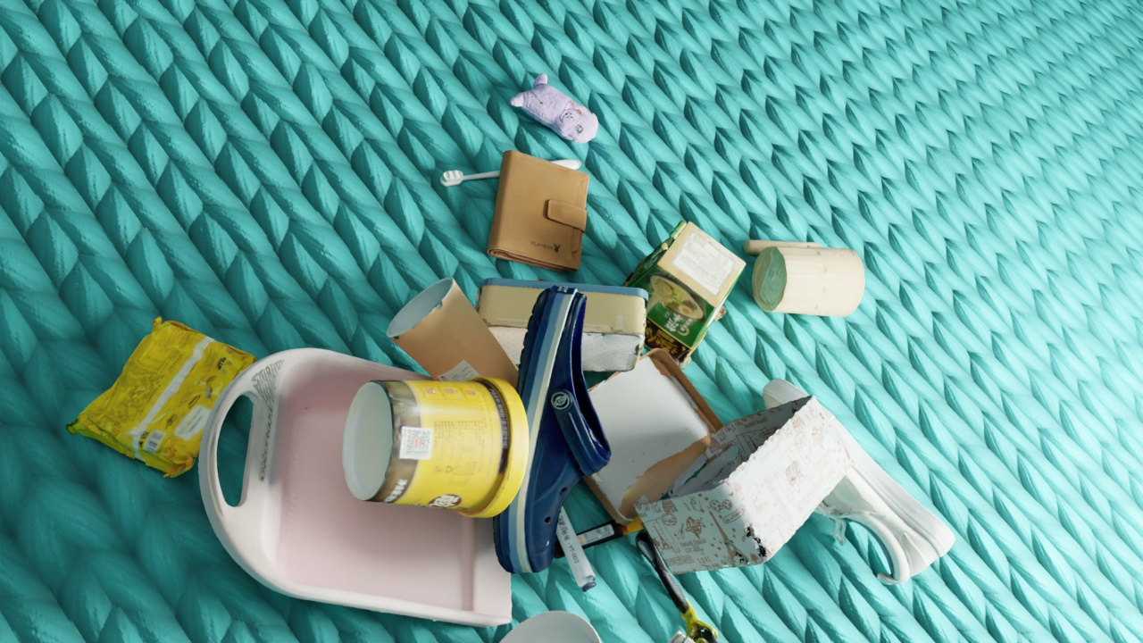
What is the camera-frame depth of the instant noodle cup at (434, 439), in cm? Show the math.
Edge pixels: (342, 447), (528, 447)
Real size across the line of sight ≈ 15.0 cm
Apparent size = 528 − 342 = 186 px
Focal length ≈ 820 px
Depth = focal length × real size ÷ apparent size = 820 × 15.0 ÷ 186 = 66.1 cm
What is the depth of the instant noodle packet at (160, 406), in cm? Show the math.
Edge pixels: (196, 331), (125, 455)
Real size across the line of sight ≈ 12.4 cm
Apparent size = √((196 − 125)² + (455 − 331)²) = 143 px
Depth = focal length × real size ÷ apparent size = 820 × 12.4 ÷ 143 = 71.1 cm
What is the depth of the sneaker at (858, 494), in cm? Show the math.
Edge pixels: (762, 391), (939, 559)
Real size across the line of sight ≈ 25.6 cm
Apparent size = √((939 − 762)² + (559 − 391)²) = 244 px
Depth = focal length × real size ÷ apparent size = 820 × 25.6 ÷ 244 = 86.0 cm
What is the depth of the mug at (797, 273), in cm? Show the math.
Edge pixels: (751, 276), (865, 281)
Real size across the line of sight ≈ 13.8 cm
Apparent size = √((865 − 751)² + (281 − 276)²) = 114 px
Depth = focal length × real size ÷ apparent size = 820 × 13.8 ÷ 114 = 99.3 cm
